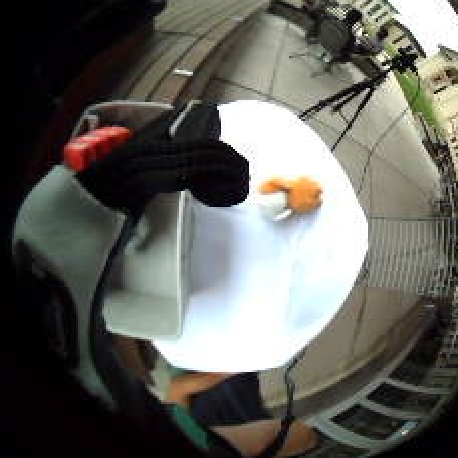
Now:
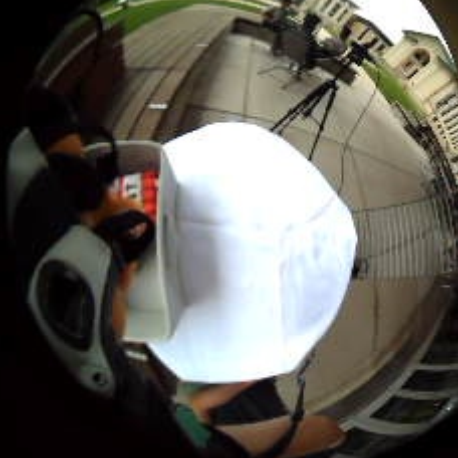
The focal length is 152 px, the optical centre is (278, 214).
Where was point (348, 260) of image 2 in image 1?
[356, 267]
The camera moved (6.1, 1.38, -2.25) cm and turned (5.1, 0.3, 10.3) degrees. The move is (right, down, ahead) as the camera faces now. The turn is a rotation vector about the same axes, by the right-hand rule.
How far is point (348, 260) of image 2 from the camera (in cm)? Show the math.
In image 1: (356, 267)
Lens distortion: too large to triangulate
Estimated depth ≈ 52.7 cm
